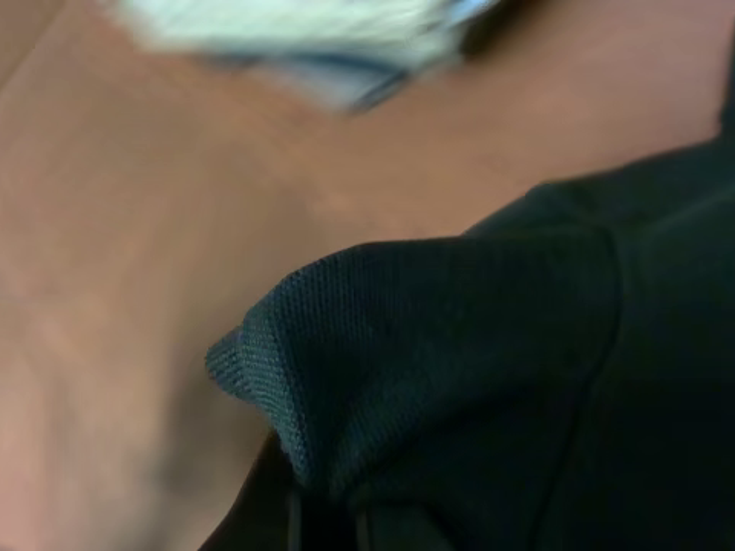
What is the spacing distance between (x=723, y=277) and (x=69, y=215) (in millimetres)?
479

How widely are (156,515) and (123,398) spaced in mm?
86

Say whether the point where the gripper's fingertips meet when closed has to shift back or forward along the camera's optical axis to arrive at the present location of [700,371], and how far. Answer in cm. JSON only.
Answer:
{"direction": "forward", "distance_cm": 14.1}

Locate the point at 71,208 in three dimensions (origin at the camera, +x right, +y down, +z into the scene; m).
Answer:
(-0.274, -0.062, 0.435)

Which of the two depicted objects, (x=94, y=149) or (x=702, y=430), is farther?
(x=94, y=149)

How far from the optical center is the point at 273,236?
0.341m

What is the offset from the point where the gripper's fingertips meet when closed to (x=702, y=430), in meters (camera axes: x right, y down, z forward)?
(0.156, 0.034, 0.137)

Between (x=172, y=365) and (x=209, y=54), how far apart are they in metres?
0.271

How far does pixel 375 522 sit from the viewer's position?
6.1 centimetres

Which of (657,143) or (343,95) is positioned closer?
(657,143)

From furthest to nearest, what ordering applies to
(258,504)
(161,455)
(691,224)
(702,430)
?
(161,455) > (691,224) > (702,430) > (258,504)

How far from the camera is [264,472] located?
0.072 meters

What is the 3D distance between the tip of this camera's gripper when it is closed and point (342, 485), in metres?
0.020

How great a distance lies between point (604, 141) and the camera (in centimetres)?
28.0

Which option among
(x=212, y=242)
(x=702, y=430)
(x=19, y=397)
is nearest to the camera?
(x=702, y=430)

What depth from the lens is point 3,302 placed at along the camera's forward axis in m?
0.432

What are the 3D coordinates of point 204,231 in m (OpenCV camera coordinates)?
(-0.123, -0.033, 0.366)

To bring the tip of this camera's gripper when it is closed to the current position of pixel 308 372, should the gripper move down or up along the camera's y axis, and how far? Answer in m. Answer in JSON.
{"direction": "up", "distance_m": 0.018}

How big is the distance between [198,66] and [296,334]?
0.418 metres

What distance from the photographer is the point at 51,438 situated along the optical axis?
14.25 inches

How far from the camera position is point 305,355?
0.270ft

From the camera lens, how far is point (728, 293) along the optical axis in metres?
0.236

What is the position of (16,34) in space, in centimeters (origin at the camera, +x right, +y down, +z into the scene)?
(-40.9, -28.1, 53.9)

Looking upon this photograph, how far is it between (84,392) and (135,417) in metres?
0.059

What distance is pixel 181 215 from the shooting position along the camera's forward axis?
0.380 m

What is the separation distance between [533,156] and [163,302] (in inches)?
10.68

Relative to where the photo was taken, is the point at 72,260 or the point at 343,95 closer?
the point at 343,95
